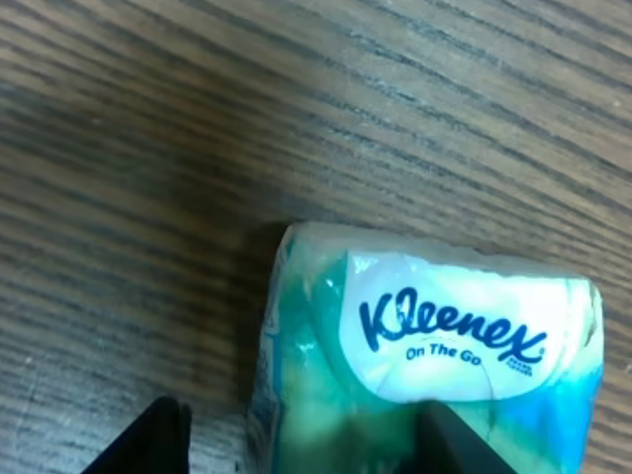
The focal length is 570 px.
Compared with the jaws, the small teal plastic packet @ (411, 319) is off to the right.
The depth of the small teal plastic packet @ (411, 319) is 8 cm.
